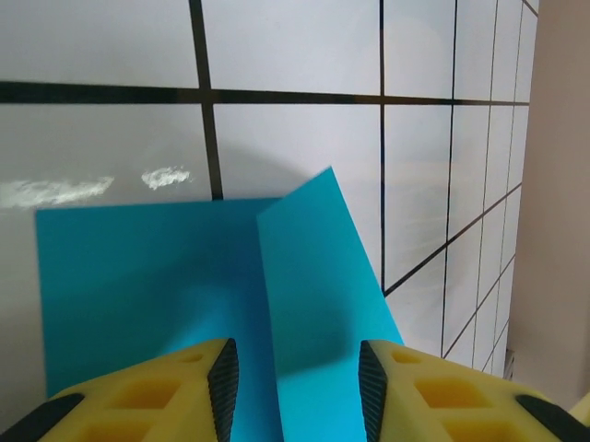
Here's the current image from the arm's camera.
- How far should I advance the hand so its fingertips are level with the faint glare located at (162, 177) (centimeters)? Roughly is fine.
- 2 centimeters
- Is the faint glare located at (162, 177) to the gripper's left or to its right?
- Left
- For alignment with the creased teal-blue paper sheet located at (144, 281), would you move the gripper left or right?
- Left
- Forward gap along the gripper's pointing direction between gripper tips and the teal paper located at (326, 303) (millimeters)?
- 12 millimeters
